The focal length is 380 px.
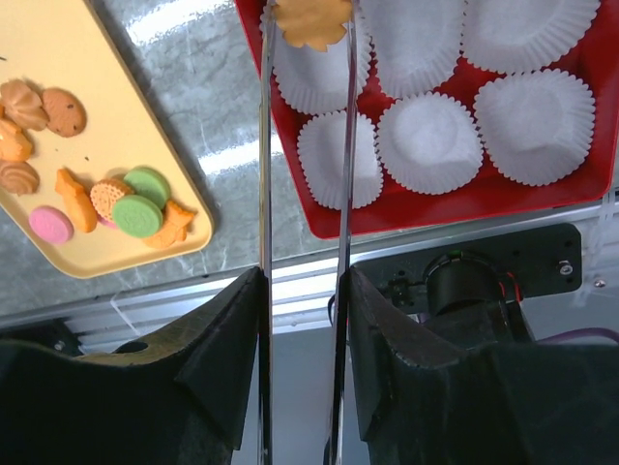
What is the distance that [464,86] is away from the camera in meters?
0.259

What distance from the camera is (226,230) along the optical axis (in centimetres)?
38.0

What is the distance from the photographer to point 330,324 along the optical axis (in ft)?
1.396

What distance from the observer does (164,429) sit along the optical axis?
2.48 inches

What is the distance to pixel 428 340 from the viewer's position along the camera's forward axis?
79mm

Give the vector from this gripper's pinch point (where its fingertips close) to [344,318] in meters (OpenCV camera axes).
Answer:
(0.015, 0.014, -0.010)

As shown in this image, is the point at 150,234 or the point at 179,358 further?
the point at 150,234

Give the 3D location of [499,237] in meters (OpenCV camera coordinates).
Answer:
(0.159, 0.007, 0.330)

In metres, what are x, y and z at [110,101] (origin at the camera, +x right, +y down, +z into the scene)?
(-0.177, -0.110, 0.323)

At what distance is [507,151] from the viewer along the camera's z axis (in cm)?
27.6

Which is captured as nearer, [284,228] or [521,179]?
[521,179]

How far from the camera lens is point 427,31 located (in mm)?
254

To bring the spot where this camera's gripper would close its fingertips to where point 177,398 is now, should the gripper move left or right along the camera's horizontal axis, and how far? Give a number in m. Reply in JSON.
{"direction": "left", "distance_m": 0.018}

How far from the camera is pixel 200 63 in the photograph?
0.971 feet

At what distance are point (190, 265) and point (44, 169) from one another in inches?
6.72

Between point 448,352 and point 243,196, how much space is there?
0.304 metres

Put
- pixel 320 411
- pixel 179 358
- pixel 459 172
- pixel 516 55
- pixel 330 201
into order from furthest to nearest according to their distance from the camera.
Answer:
pixel 320 411
pixel 330 201
pixel 459 172
pixel 516 55
pixel 179 358

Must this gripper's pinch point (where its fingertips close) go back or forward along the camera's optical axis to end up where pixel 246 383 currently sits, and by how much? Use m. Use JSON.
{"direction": "back", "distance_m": 0.032}

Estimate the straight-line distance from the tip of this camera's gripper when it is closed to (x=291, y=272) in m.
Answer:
0.248

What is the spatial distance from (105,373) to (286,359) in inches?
17.60

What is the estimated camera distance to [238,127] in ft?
1.049

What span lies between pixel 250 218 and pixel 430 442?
0.330 meters

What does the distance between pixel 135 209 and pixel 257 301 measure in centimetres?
25.9

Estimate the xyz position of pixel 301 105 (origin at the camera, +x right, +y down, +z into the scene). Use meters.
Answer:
(-0.012, -0.092, 0.279)

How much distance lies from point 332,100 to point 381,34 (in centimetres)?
5.4

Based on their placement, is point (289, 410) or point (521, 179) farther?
point (289, 410)

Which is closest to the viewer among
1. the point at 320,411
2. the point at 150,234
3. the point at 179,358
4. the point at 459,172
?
the point at 179,358
